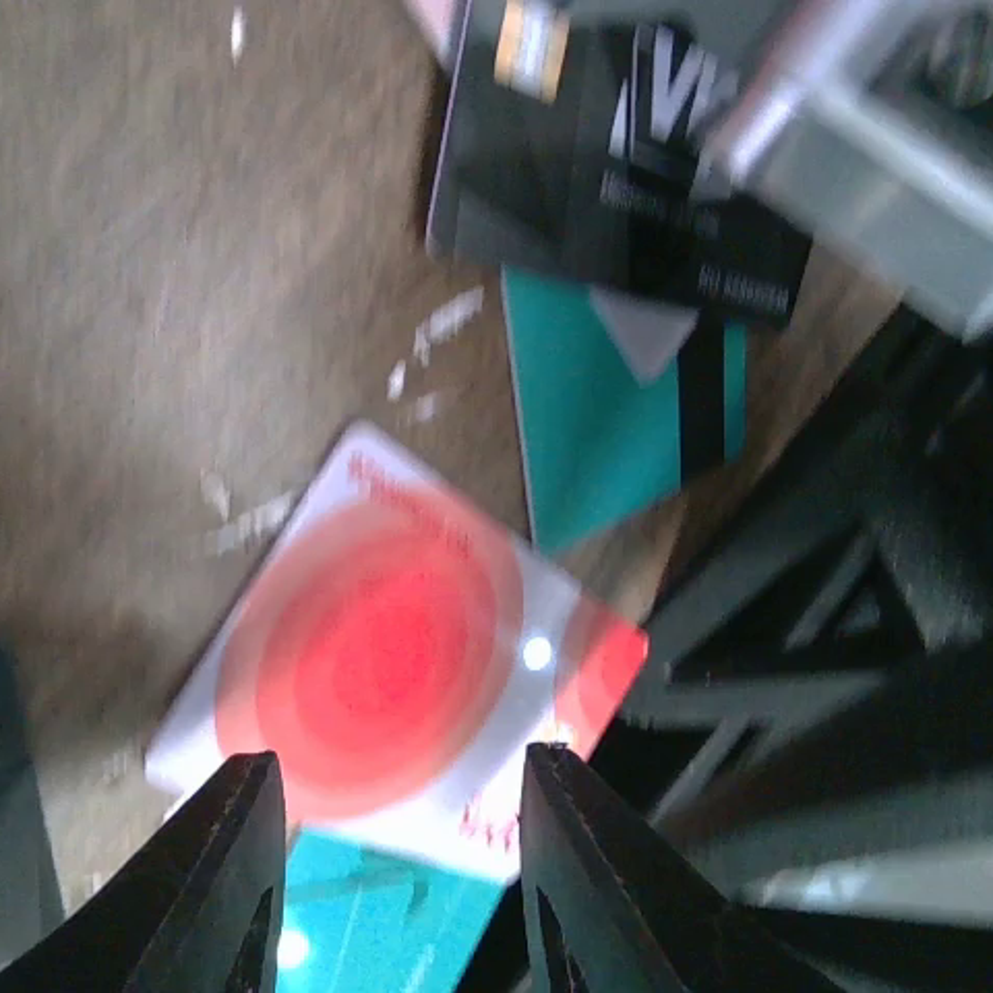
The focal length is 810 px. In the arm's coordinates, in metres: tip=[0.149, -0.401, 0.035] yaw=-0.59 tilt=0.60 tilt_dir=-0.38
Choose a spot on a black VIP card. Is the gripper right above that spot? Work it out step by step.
Black VIP card: at (578, 112)
Going straight down, the gripper lands at: (300, 698)
Gap right in the picture ≈ 0.046 m
Gap up in the picture ≈ 0.079 m
Picture right, in the arm's axes = (cos(yaw), sin(yaw)) = (cos(-0.59), sin(-0.59)) = (0.831, -0.556)
Picture up, in the arm's axes = (-sin(yaw), cos(yaw)) = (0.556, 0.831)
Move = gap right × picture right + gap up × picture up = 0.046 × (0.831, -0.556) + 0.079 × (0.556, 0.831) = (0.082, 0.040) m
Target = tip + move = (0.149, -0.401) + (0.082, 0.040) = (0.231, -0.361) m
Distance to move = √(0.082² + 0.040²) = 0.091 m
Lined up (within 0.02 m)? 0.091 ≥ 0.02, so no
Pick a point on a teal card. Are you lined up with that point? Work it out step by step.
Teal card: at (613, 443)
Going straight down, the gripper lands at: (300, 698)
Gap right in the picture ≈ 0.060 m
Gap up in the picture ≈ 0.029 m
Picture right, in the arm's axes = (cos(yaw), sin(yaw)) = (cos(-0.59), sin(-0.59)) = (0.831, -0.556)
Picture up, in the arm's axes = (-sin(yaw), cos(yaw)) = (0.556, 0.831)
Move = gap right × picture right + gap up × picture up = 0.060 × (0.831, -0.556) + 0.029 × (0.556, 0.831) = (0.066, -0.009) m
Target = tip + move = (0.149, -0.401) + (0.066, -0.009) = (0.215, -0.410) m
Distance to move = √(0.066² + (-0.009)²) = 0.067 m
Lined up (within 0.02 m)? 0.067 ≥ 0.02, so no
